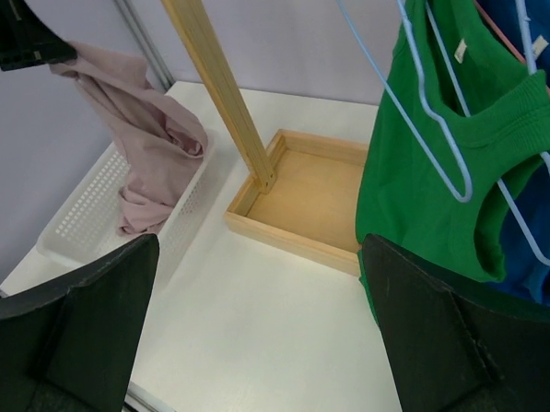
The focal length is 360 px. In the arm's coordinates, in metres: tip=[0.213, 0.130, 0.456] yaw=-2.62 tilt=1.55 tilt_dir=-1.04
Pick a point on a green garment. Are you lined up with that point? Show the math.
Green garment: pixel (408, 206)
Spot straight below the gripper: (348, 409)
Gap right in the image ~ 0.126 m
Gap up in the image ~ 0.224 m
Image right, in the arm's axes = (cos(yaw), sin(yaw)) = (cos(-2.62), sin(-2.62)) = (-0.867, -0.498)
Image up, in the arm's axes = (-sin(yaw), cos(yaw)) = (0.498, -0.867)
Move = gap right * image right + gap up * image up = 0.126 * (-0.867, -0.498) + 0.224 * (0.498, -0.867) = (0.002, -0.257) m
Target = tip + move = (0.213, 0.130) + (0.002, -0.257) = (0.215, -0.127) m
Length of the move = sqrt(0.002**2 + (-0.257)**2) = 0.257 m
Lined up (within 0.02 m)? 0.257 >= 0.02, so no
